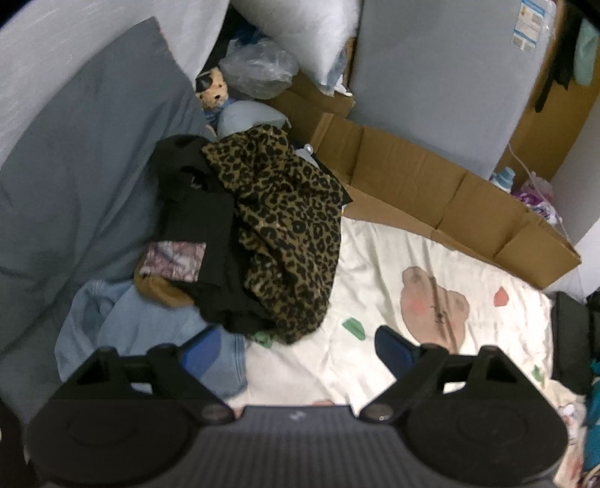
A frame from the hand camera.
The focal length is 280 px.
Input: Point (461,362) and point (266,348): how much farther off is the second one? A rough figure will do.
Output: Roughly 40 centimetres.
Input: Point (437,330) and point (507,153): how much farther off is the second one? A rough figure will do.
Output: Roughly 11 centimetres.
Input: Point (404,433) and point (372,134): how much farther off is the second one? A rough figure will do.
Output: Roughly 60 centimetres.
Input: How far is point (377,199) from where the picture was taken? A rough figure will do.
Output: Roughly 78 centimetres.
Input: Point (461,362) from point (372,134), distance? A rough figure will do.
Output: Roughly 68 centimetres.
